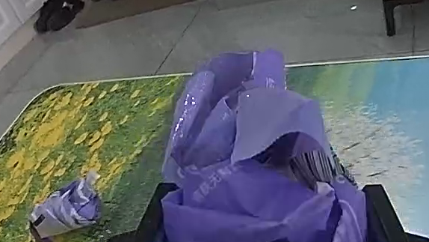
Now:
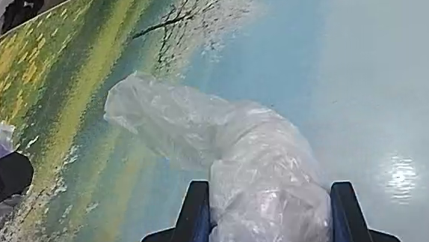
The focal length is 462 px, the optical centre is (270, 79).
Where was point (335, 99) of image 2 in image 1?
out of view
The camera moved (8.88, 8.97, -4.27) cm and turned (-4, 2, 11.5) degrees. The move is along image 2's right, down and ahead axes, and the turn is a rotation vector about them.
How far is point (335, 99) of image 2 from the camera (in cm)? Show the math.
Same point in image 1: out of view, so can't triangulate
Estimated depth ≈ 21.9 cm
